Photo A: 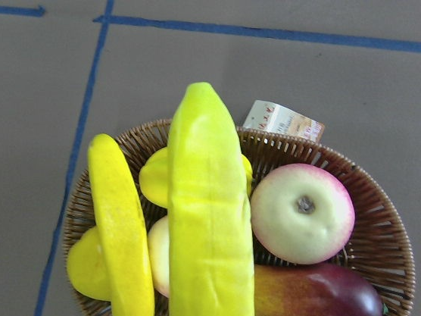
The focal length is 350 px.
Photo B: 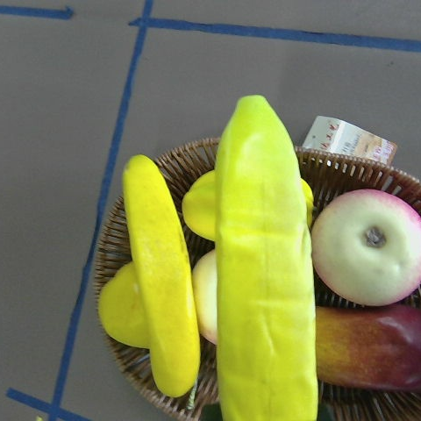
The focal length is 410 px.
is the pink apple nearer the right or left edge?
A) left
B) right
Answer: B) right
